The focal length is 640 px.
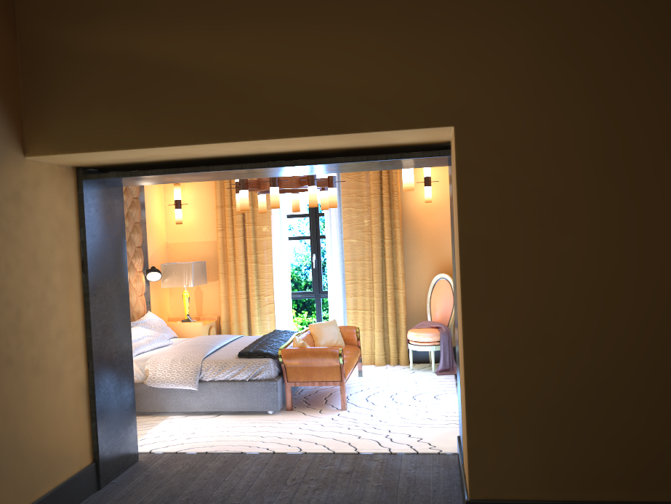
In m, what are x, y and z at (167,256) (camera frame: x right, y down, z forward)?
(-2.28, 0.06, 8.73)

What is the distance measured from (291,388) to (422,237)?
2956 mm

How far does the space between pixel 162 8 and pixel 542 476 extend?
10.8 feet

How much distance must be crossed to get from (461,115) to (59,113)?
7.55ft

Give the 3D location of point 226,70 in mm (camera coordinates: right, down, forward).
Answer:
(-607, -1007, 3602)

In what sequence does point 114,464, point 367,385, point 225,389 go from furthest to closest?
point 367,385
point 225,389
point 114,464

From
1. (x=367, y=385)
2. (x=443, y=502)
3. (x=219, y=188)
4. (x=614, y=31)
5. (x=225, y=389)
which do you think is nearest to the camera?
(x=614, y=31)

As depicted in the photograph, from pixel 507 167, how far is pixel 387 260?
4.73 metres

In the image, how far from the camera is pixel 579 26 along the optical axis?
3.32 m

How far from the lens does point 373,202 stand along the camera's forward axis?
809 centimetres

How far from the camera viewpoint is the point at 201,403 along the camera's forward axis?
20.1ft

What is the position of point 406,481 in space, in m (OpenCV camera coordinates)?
(0.47, 1.53, 4.28)

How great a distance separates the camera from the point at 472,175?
342 cm

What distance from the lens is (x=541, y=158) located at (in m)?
3.37

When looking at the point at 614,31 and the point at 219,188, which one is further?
the point at 219,188

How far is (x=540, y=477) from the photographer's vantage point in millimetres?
3408

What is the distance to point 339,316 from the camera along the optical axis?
8.24m

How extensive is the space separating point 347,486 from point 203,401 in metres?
2.32

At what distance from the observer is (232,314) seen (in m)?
8.39

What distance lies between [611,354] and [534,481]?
0.79 m

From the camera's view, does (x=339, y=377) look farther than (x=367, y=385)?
No

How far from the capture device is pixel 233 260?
8.40 metres

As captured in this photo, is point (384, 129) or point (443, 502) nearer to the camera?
point (384, 129)
